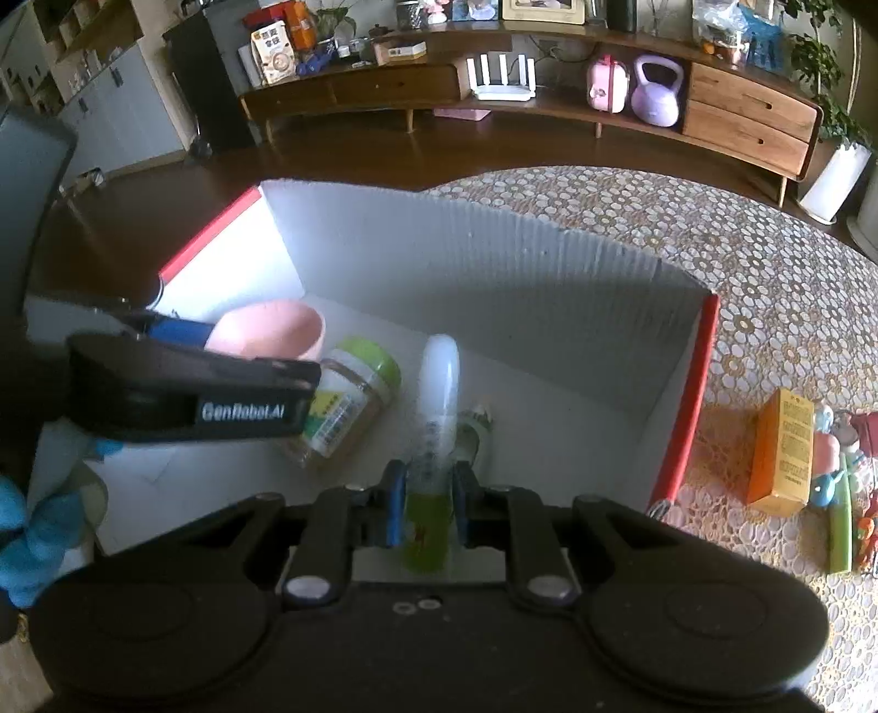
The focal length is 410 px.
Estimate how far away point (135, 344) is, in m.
0.106
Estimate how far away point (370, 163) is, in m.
1.465
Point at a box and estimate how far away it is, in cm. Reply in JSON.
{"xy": [782, 426], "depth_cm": 16.8}
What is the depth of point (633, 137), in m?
1.333
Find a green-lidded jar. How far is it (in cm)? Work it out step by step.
Position in the image: (361, 377)
Edges: (295, 451), (384, 349)
Span in pixels = √((384 − 295)² + (451 − 349)²) = 135 px
Physical span ≈ 7.3 cm
Depth = focal length × physical span / span in pixels = 410 × 7.3 / 135 = 22.2 cm
